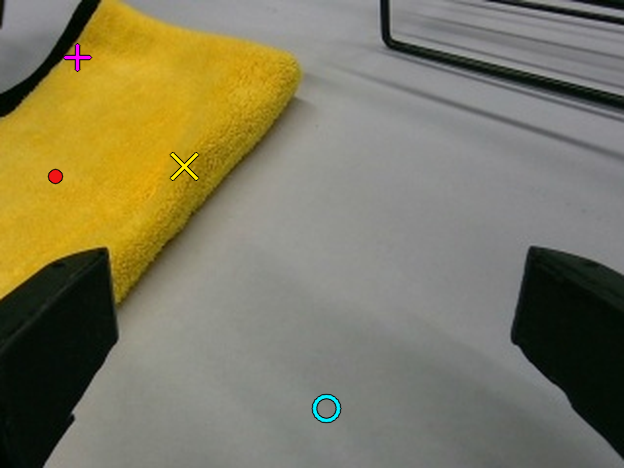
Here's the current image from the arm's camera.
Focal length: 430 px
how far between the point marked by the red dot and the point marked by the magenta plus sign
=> Taking depth into account, the point marked by the red dot and the point marked by the magenta plus sign are 88 mm apart.
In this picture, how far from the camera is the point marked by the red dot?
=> Along the camera's viewing axis, the point marked by the red dot is 181 mm out.
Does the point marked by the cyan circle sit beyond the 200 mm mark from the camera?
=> Nope.
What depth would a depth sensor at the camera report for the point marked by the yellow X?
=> Along the camera's viewing axis, the point marked by the yellow X is 163 mm out.
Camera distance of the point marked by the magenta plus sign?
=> The distance between the camera and the point marked by the magenta plus sign comes out to 227 mm.
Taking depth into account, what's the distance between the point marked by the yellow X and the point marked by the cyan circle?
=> The point marked by the yellow X and the point marked by the cyan circle sit about 102 mm from each other.
